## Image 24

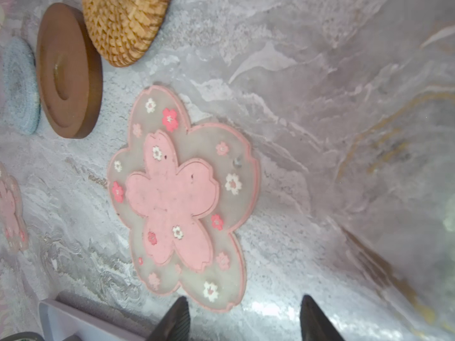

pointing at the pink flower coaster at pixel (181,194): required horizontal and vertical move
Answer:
42 millimeters left, then 14 millimeters up
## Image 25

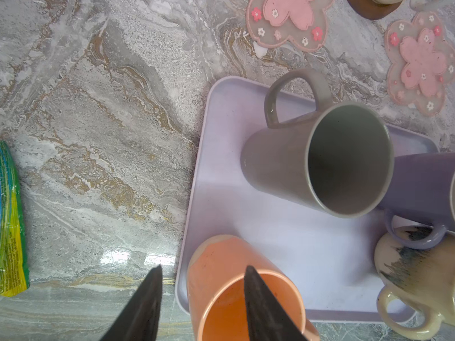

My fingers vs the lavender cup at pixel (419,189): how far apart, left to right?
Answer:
260 millimeters right
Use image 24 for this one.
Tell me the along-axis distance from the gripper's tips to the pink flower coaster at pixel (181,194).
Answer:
72 millimeters
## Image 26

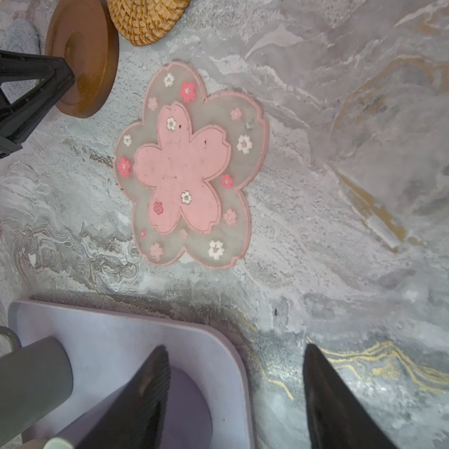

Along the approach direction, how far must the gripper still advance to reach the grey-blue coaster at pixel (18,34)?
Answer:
311 millimeters
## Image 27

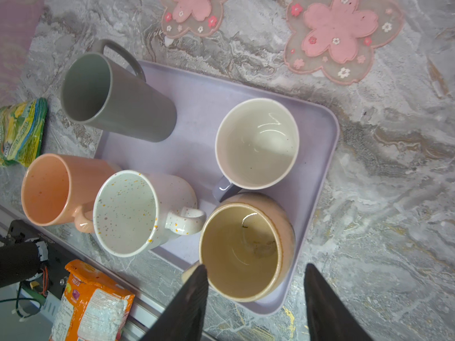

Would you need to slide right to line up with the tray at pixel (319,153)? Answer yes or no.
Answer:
yes
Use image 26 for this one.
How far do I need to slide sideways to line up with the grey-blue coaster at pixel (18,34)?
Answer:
255 millimeters left
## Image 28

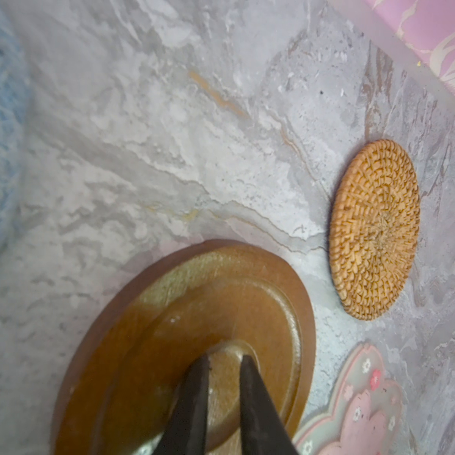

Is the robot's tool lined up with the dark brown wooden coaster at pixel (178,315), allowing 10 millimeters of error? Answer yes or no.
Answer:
no
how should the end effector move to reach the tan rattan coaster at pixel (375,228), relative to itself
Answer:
96 millimeters right, then 14 millimeters up, then 79 millimeters forward
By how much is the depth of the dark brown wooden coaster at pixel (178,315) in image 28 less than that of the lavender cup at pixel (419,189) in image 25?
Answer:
144 millimeters
